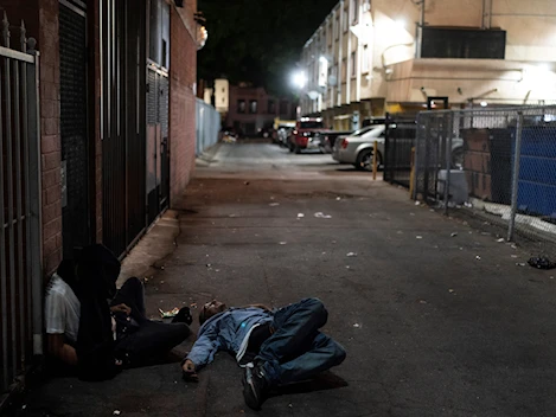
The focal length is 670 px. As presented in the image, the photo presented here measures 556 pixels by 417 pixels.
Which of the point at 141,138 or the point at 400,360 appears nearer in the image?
the point at 400,360

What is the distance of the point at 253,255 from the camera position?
876 centimetres

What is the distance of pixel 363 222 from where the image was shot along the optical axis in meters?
11.9

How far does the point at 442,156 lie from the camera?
1426 centimetres

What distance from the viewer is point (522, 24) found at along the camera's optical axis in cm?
3245

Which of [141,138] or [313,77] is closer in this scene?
[141,138]

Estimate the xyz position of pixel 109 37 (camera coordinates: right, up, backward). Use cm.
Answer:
(-180, 183, -710)

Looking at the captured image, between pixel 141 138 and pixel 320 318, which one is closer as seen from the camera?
pixel 320 318

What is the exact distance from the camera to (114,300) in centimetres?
523

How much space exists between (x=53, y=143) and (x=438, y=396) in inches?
124

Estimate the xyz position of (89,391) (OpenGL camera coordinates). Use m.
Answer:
(-1.23, -1.19, -4.32)

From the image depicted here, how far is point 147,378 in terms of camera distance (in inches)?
181

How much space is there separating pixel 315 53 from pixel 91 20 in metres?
48.1

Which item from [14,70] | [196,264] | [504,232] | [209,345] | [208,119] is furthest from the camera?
[208,119]

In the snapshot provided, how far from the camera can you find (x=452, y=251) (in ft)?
30.4

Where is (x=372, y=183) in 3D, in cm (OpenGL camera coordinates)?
(272, 73, -1931)

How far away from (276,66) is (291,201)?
47653mm

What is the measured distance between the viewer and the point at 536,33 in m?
32.5

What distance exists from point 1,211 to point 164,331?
162 centimetres

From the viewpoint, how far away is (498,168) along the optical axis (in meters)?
12.9

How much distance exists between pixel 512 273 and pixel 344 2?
1334 inches

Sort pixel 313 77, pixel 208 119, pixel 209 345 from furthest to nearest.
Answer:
pixel 313 77 > pixel 208 119 > pixel 209 345

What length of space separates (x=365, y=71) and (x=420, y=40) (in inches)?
122
